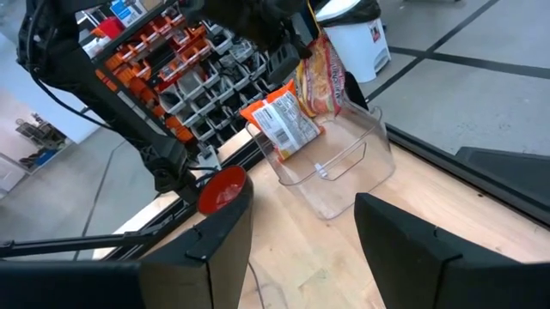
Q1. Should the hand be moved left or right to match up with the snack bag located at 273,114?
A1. Left

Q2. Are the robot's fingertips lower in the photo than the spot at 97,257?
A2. No

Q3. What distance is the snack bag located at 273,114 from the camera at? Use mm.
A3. ~520 millimeters

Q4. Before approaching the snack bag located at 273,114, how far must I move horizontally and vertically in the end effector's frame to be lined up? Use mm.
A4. 16 millimeters to the left / 54 millimeters down

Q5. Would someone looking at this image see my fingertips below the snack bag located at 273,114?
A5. Yes

